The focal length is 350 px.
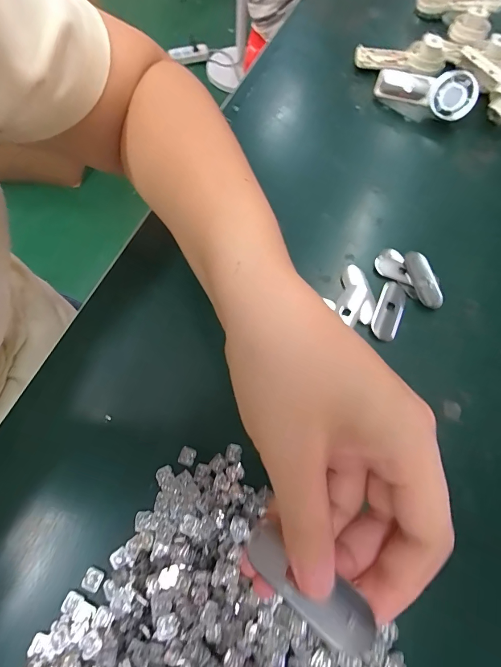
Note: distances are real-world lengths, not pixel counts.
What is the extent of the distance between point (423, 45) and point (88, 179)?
1.070 metres

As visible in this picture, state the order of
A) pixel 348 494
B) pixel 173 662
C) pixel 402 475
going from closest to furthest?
pixel 402 475 < pixel 348 494 < pixel 173 662

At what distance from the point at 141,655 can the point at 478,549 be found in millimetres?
198

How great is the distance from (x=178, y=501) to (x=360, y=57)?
0.470m

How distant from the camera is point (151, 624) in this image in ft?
0.618

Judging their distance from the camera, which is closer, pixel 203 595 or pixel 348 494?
pixel 348 494

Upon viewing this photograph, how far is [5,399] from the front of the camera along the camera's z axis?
286 mm

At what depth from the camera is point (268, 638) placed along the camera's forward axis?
0.189 meters

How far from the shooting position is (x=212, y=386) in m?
0.323

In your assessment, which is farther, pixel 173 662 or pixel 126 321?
pixel 126 321

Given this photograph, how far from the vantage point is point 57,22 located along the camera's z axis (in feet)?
0.595

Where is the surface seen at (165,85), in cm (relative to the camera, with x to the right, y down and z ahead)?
(-5.4, -15.8, 22.5)

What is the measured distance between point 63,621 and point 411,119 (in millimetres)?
507

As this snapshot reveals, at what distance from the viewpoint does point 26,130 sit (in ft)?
0.677

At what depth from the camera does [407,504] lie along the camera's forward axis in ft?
0.391

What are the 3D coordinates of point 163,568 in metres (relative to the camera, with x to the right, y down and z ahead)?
(-0.049, 0.134, 0.200)

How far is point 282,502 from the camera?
124mm

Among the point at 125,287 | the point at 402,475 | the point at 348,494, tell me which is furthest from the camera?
the point at 125,287

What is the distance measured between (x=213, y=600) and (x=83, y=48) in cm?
31.5

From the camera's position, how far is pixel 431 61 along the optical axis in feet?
1.225

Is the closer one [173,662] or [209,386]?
[173,662]

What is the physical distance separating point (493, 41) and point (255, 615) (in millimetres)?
565

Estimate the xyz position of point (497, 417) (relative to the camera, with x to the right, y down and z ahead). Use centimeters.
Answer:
(17.3, 5.9, 24.7)
